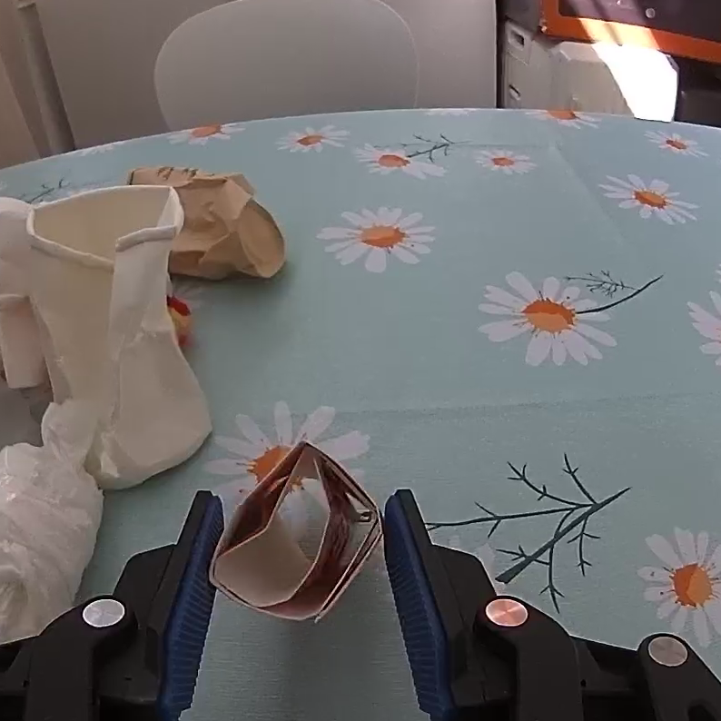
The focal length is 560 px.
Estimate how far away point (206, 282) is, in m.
0.274
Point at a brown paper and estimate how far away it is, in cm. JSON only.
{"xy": [227, 237], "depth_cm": 23.5}
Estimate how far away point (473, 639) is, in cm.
7.5
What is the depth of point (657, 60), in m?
0.717
